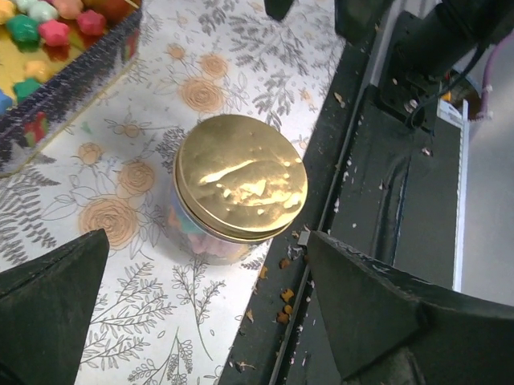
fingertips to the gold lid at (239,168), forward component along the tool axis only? Roughly 0.064 metres.
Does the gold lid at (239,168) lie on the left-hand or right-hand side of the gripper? Right, as far as I can tell.
